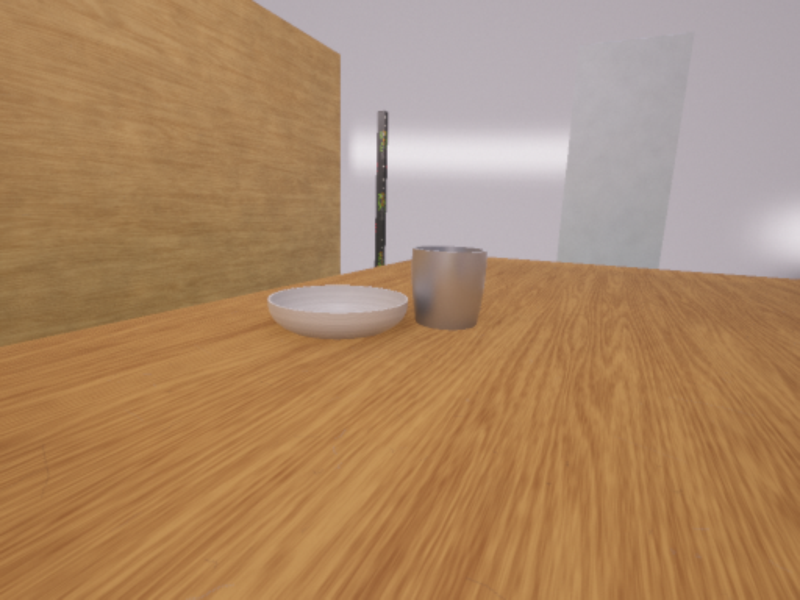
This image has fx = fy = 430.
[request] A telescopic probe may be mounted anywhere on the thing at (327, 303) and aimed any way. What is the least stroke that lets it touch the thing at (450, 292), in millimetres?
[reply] ~8 mm
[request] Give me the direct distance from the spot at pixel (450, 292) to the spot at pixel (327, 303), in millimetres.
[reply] ~144 mm
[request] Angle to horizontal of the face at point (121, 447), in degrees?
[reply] ~0°
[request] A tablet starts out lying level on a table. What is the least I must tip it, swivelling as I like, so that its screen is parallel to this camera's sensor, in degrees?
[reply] ~78°
